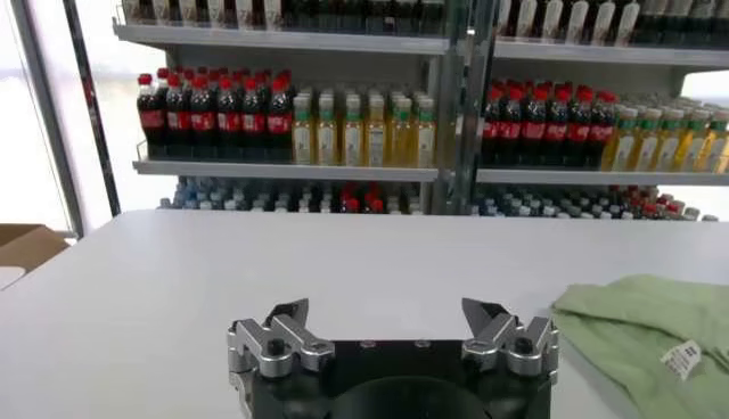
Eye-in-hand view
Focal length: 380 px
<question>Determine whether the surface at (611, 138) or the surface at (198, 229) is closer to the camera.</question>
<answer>surface at (198, 229)</answer>
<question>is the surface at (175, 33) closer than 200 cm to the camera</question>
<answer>Yes</answer>
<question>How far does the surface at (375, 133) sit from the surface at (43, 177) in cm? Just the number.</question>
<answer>168.3</answer>
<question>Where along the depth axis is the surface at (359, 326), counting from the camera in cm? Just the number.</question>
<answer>36.6</answer>
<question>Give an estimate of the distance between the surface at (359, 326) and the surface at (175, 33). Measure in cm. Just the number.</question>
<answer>98.9</answer>
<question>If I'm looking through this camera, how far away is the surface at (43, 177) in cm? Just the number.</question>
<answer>176.0</answer>
